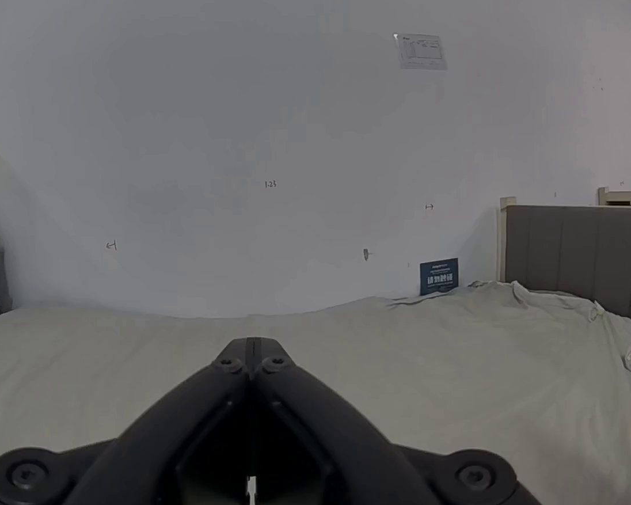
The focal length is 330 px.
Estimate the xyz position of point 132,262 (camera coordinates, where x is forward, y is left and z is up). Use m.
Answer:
(1.121, 0.696, -0.059)

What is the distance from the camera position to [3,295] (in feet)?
3.47

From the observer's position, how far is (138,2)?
940mm

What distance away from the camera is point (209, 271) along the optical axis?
1.16 meters

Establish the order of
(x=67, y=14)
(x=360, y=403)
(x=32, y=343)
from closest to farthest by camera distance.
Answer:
(x=360, y=403) < (x=32, y=343) < (x=67, y=14)

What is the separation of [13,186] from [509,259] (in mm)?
2127

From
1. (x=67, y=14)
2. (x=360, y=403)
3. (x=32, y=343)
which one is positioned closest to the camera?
(x=360, y=403)

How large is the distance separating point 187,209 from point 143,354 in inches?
22.28

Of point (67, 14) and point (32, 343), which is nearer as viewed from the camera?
point (32, 343)

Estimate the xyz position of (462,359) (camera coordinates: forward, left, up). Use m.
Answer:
(0.708, -0.348, -0.254)

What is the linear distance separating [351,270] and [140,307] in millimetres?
830

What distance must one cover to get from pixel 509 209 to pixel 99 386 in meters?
1.44

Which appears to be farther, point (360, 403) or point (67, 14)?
point (67, 14)

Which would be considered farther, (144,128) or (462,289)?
(462,289)

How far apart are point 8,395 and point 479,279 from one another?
1.60 metres

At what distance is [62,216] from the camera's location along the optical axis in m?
1.05

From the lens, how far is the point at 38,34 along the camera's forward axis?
2.882ft

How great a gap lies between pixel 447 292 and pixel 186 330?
0.94 m

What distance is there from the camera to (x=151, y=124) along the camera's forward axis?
1.05 meters

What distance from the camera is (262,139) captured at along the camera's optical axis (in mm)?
1116

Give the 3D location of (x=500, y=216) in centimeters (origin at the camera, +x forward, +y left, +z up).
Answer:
(124.1, -77.8, 11.8)

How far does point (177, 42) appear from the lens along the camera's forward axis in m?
1.00

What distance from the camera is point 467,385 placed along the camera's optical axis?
603 mm
